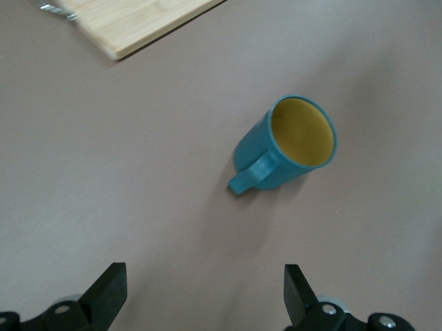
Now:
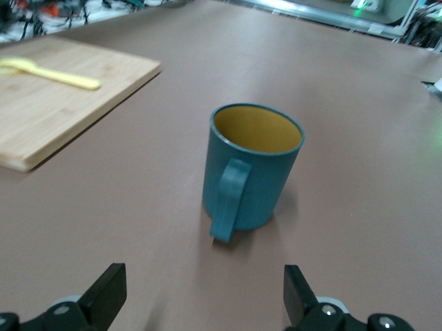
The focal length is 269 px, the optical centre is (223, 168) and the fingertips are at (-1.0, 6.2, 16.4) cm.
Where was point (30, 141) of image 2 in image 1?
[124, 32]
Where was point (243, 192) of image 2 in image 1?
[265, 179]
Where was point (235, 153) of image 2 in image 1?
[273, 149]
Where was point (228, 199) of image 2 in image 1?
[252, 176]
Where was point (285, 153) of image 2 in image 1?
[308, 168]
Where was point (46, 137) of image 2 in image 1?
[137, 33]
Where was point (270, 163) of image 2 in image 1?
[294, 168]
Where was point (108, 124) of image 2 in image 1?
[190, 32]
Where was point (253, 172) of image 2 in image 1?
[279, 167]
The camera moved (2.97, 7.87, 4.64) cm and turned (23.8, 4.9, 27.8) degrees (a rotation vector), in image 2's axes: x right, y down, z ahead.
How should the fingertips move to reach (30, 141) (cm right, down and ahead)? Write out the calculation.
In image 1: (124, 32)
Lens distortion: small
Corrected for the turn = (124, 32) rotated by (-23.8, -4.9, -27.8) degrees = (81, 210)
Shift in y = 210 - 141 = 69 px
Pixels from centre = 210 - 168 = 42 px
Depth = (focal length × move down - pixels from centre × move ahead) / shift = (269 × 7.87 - 42 × 4.64) / 69 = (2117.03 - 194.88) / 69 = 1922.15 / 69 = 27.9 cm
Right of the camera ≈ -20.4 cm
Down from the camera ≈ -2.9 cm
Offset = (right, down, depth) - fingertips = (-20.4, -2.9, 27.9) - (-1.0, 6.2, 16.4) = (-19.4, -9.1, 11.5) cm
Would closing now pinch that exact spot? no
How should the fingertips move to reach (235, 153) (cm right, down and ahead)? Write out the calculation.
In image 1: (273, 149)
Lens distortion: small
Corrected for the turn = (273, 149) rotated by (-23.8, -4.9, -27.8) degrees = (264, 243)
Shift in y = 243 - 153 = 90 px
Pixels from centre = 243 - 168 = 75 px
Depth = (focal length × move down - pixels from centre × move ahead) / shift = (269 × 7.87 - 75 × 4.64) / 90 = (2117.03 - 348) / 90 = 1769.03 / 90 = 19.7 cm
Right of the camera = (x - centre x) × depth / focal length = (235 - 223) × 19.7 / 269 = 0.9 cm
Down from the camera = (y - centre y) × depth / focal length = (153 - 168) × 19.7 / 269 = -1.1 cm
Offset = (right, down, depth) - fingertips = (0.9, -1.1, 19.7) - (-1.0, 6.2, 16.4) = (1.9, -7.3, 3.3) cm
Would closing now pinch that exact spot? no
